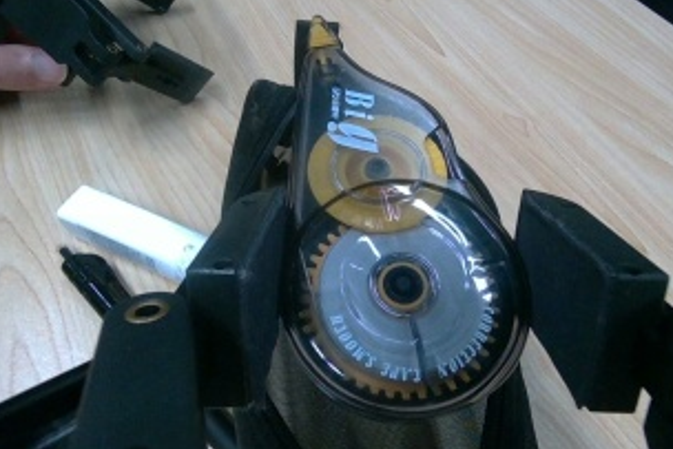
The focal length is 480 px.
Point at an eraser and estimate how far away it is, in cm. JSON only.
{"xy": [153, 242], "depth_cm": 20.5}
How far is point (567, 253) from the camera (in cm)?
8.0
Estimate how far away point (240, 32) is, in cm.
33.0
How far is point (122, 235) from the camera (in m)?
0.207
